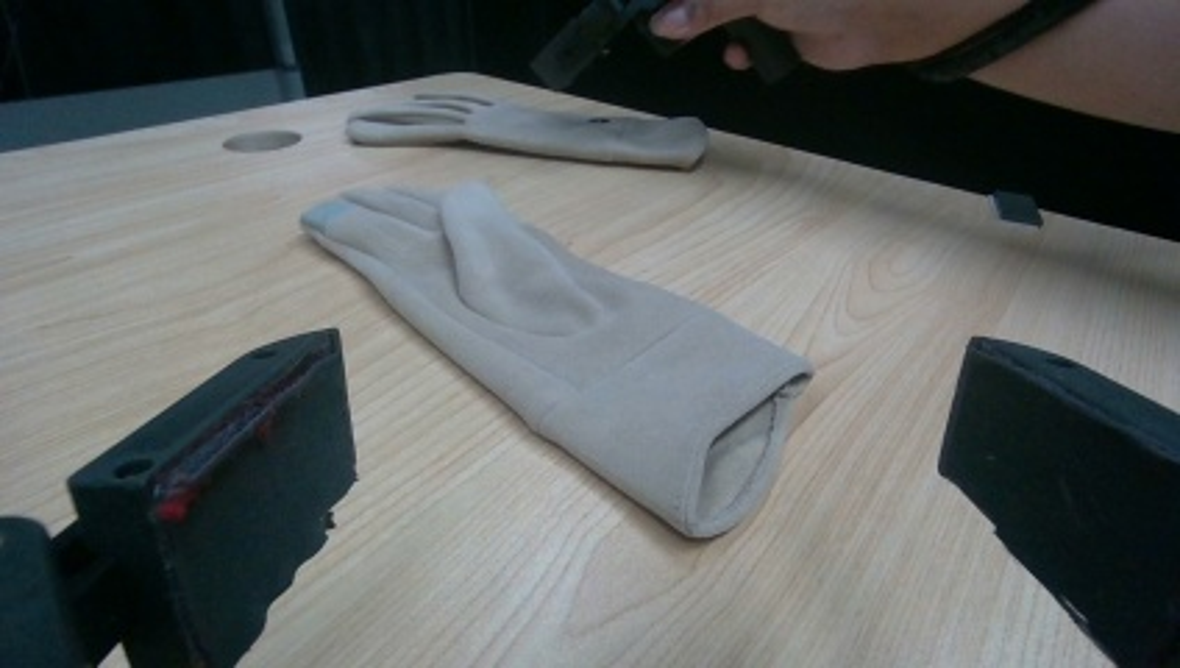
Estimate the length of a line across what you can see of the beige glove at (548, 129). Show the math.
Physical size: about 24.9 cm
Edges: (352, 115), (704, 141)
Size in the image = sqrt((704 - 352)^2 + (141 - 115)^2) = 353 px
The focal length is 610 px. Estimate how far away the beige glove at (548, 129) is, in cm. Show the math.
Distance from the camera = focal length * physical size / size in the image = 610 * 24.9 / 353 = 43.0 cm
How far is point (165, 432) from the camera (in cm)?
6.3
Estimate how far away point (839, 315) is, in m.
0.25
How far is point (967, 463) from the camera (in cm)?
8.6
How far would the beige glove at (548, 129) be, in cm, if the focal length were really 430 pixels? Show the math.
Distance from the camera = focal length * physical size / size in the image = 430 * 24.9 / 353 = 30.3 cm
